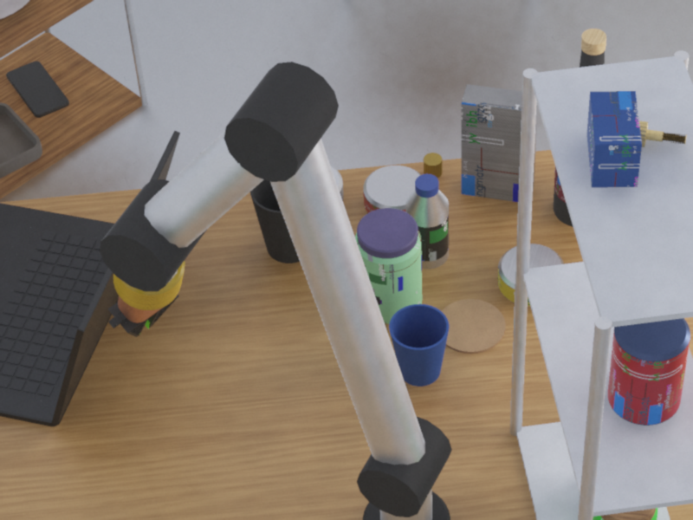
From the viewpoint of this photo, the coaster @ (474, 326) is two hundred thirty-one centimetres away.
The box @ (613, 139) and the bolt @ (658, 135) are eight centimetres apart.
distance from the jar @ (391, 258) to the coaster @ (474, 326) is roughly sixteen centimetres
